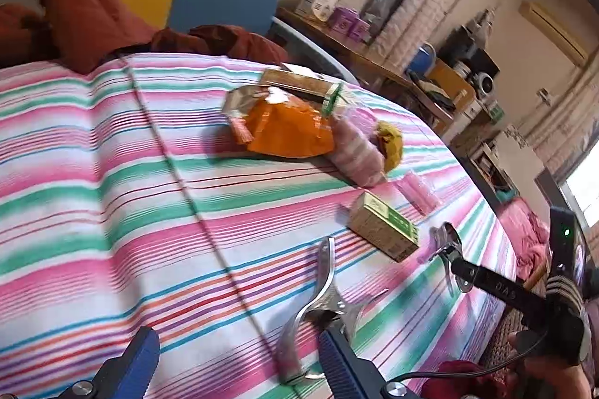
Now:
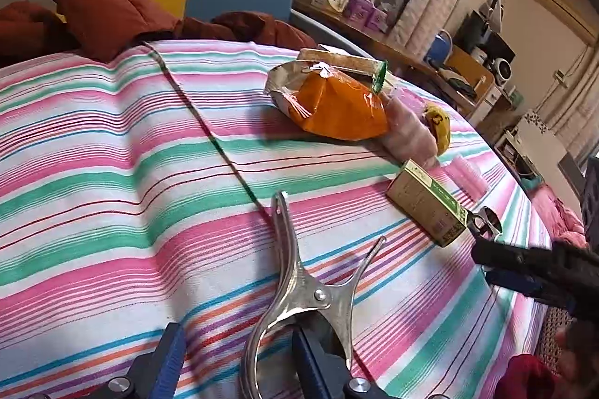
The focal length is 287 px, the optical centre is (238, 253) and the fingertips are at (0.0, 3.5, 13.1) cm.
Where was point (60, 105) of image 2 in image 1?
[42, 119]
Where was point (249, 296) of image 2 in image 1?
[183, 292]
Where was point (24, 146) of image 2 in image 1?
[10, 157]
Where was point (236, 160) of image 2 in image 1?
[186, 178]
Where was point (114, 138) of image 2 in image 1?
[86, 154]
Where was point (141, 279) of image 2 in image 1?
[101, 276]
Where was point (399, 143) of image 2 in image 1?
[345, 160]
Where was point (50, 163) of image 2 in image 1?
[31, 175]
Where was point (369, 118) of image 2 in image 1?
[316, 139]
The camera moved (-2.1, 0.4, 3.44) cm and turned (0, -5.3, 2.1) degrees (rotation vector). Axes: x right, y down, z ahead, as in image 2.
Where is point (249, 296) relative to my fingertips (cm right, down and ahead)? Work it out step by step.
In image 1: (183, 292)
Lens distortion: small
Corrected for the turn = (183, 292) rotated by (0, 5.3, -2.1) degrees = (212, 293)
Shift in x = 212 - 249 = -37 px
Pixels from centre = 212 - 238 = -26 px
Depth = (focal length * move right - pixels from centre * move ahead) / shift = (287 * (-2.1) - (-26) * 3.44) / (-37) = (-602.7 - (-89.44)) / (-37) = -513.26 / (-37) = 13.9 cm
Right of the camera = (x - centre x) * depth / focal length = (249 - 238) * 13.9 / 287 = 0.5 cm
Down from the camera = (y - centre y) * depth / focal length = (296 - 253) * 13.9 / 287 = 2.1 cm
From the fingertips = (right, down, depth) - fingertips = (0.5, 2.1, 13.9) - (0.0, 3.5, 13.1) = (0.5, -1.4, 0.8) cm
Would the fingertips close on that exact spot? maybe
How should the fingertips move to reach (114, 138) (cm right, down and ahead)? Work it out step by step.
In image 1: (86, 154)
Lens distortion: large, but it mostly cancels out here
Corrected for the turn = (86, 154) rotated by (0, 5.3, -2.1) degrees = (115, 163)
Shift in y = 163 - 138 = 25 px
Pixels from centre = 163 - 253 = -90 px
Depth = (focal length * move down - pixels from centre * move ahead) / shift = (287 * 0.4 - (-90) * 3.44) / 25 = (114.8 - (-309.6)) / 25 = 424.4 / 25 = 17.0 cm
Right of the camera ≈ -8.4 cm
Down from the camera ≈ -7.8 cm
From the fingertips = (right, down, depth) - fingertips = (-8.4, -7.8, 17.0) - (0.0, 3.5, 13.1) = (-8.4, -11.3, 3.9) cm
Would the fingertips close on that exact spot? no
